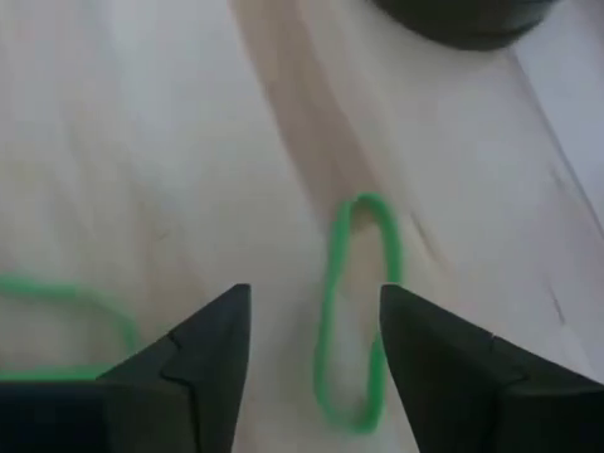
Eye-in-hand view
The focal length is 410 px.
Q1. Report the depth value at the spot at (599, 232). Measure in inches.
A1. approx. 7.4 in

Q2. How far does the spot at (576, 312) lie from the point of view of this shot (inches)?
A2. approx. 6.7 in

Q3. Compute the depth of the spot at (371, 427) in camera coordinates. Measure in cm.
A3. approx. 12.8 cm

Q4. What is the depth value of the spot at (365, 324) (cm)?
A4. approx. 13.6 cm

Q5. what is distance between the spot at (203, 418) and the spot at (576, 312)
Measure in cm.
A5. approx. 16.6 cm

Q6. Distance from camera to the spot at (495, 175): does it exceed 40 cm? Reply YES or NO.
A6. NO

